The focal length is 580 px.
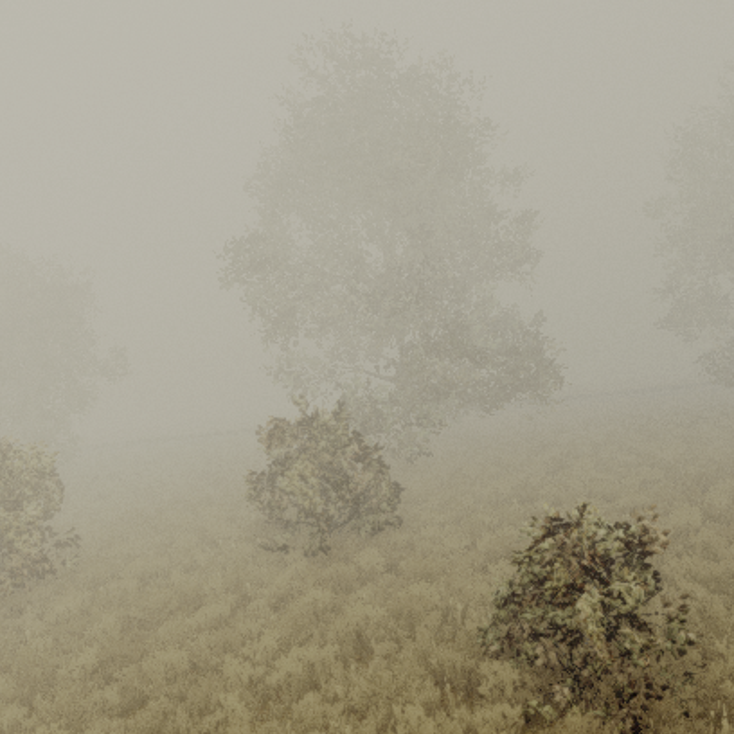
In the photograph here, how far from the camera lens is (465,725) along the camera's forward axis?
21.7 feet

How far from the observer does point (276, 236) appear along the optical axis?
78.8 feet

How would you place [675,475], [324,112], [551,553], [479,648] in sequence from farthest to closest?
[324,112], [675,475], [479,648], [551,553]

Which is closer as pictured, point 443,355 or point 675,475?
point 675,475

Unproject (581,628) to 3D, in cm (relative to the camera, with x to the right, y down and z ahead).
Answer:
(215, 264, 629)

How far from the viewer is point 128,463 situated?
3183cm

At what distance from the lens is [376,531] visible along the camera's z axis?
47.0 feet

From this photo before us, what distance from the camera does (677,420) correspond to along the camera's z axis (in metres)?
28.3

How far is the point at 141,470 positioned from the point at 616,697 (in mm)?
27261

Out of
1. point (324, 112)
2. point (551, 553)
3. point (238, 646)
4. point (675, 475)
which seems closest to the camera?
point (551, 553)

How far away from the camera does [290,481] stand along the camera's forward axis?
40.7 ft

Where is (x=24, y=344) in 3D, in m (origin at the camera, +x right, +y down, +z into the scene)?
(-17.45, -1.19, 27.76)

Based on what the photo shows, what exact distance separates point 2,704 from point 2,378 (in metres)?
23.2

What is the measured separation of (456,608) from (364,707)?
3.23 meters

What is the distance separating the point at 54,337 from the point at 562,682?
27.7 metres

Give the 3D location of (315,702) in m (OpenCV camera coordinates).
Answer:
(-0.63, 3.78, 6.81)

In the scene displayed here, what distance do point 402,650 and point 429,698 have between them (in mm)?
1060

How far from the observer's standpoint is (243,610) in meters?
11.0

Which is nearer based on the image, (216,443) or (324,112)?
(324,112)

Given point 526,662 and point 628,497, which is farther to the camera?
point 628,497

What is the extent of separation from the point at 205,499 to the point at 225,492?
196 cm

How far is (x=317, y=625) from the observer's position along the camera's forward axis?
980cm

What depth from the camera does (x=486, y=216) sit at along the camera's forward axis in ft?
84.6
